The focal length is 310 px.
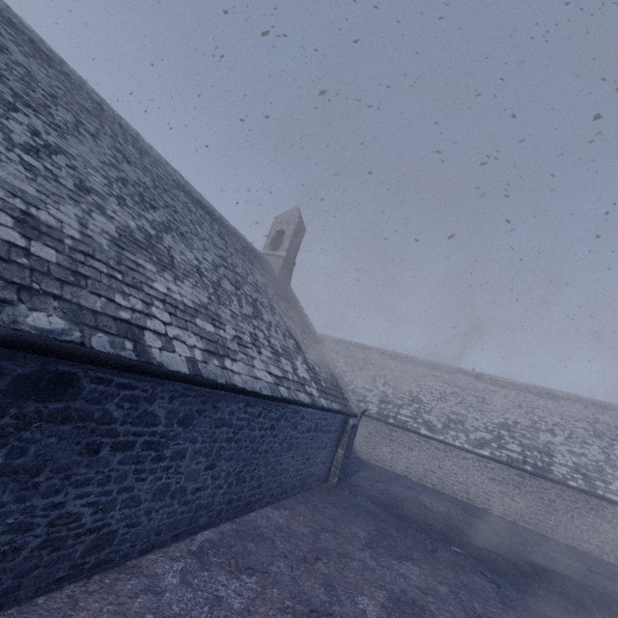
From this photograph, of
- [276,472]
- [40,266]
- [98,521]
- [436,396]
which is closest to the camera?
[40,266]

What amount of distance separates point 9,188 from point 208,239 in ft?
19.4

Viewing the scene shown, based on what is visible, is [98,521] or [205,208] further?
[205,208]

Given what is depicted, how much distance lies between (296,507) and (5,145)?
32.9 feet

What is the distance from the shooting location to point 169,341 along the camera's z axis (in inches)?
194

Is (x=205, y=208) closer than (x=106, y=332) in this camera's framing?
No

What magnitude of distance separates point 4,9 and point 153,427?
9775mm

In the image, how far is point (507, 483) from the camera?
17.9m

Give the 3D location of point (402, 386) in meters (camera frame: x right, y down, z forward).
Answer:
(7.48, 6.24, 24.80)

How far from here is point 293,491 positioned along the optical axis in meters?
9.70

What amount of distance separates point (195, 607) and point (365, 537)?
566cm

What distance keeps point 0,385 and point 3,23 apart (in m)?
8.57

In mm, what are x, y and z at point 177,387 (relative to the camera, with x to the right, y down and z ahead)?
(-2106, 1258, 4938)

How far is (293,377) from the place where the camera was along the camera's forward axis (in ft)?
30.4

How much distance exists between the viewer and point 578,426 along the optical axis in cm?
2055

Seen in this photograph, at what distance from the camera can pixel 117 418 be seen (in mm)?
4125

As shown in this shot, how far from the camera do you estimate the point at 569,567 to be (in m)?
12.1

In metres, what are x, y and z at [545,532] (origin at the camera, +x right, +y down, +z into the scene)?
(12.71, 12.04, 16.64)

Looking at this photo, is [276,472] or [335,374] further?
[335,374]

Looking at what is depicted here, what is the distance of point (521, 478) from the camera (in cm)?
1777

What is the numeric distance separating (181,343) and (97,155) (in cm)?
464

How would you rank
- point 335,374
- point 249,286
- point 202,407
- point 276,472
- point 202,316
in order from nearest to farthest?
point 202,407, point 202,316, point 276,472, point 249,286, point 335,374

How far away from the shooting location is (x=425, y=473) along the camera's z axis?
19609mm
